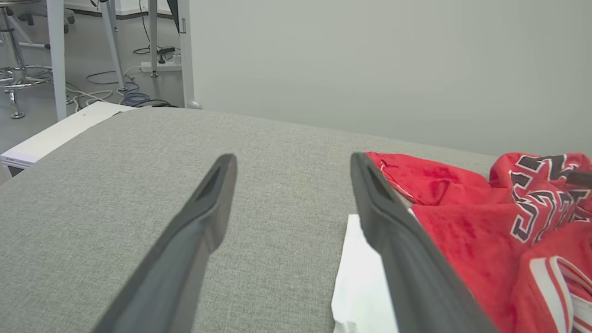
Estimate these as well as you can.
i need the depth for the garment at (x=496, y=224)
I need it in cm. 26.7 centimeters.
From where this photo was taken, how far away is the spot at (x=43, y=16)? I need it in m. 1.960 meters.
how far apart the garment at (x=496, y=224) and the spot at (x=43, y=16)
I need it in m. 2.946 meters.
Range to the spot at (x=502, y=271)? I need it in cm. 26.7 centimeters.
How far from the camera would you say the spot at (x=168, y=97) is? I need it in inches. 54.1 inches.
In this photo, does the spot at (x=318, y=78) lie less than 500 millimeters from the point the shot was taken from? No.
